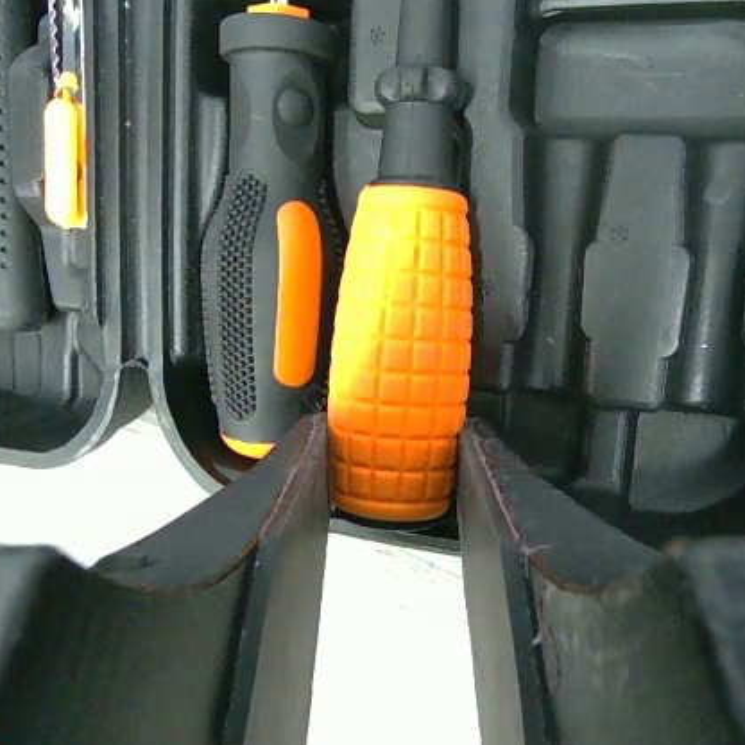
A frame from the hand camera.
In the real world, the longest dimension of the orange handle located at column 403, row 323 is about 63 millimetres.
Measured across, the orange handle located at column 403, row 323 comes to 27 millimetres.
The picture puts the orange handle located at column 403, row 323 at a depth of 131 millimetres.
